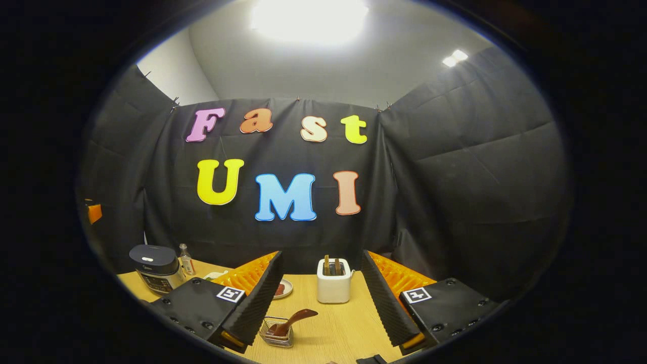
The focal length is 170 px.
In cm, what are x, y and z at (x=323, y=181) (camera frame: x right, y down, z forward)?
(-0.2, -3.0, 99.5)

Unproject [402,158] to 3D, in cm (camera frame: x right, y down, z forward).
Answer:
(49.7, -19.1, 93.1)

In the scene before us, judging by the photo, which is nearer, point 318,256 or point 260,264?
point 260,264

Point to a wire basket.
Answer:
(275, 337)

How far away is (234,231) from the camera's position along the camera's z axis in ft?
2.700

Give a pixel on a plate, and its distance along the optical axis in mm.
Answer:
(286, 289), 557 mm

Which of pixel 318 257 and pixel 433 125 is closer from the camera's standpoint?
pixel 433 125

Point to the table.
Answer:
(349, 323)

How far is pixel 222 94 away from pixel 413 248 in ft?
12.337

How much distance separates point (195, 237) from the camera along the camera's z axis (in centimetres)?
73.6

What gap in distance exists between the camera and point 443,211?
2.013ft

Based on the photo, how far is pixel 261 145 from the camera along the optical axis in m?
0.973

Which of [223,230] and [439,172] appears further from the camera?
[223,230]

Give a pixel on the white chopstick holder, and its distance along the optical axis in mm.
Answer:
(333, 280), 451 mm

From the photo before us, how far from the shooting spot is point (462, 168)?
1.719 ft

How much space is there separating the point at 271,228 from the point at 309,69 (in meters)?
2.409

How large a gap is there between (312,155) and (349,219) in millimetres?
514

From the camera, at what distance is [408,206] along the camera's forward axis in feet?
2.782

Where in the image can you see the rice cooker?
(155, 268)

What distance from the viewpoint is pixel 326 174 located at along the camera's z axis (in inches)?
39.70

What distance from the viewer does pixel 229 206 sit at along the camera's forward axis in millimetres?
845

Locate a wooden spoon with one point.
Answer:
(295, 318)

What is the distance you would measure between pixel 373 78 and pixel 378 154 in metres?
1.796
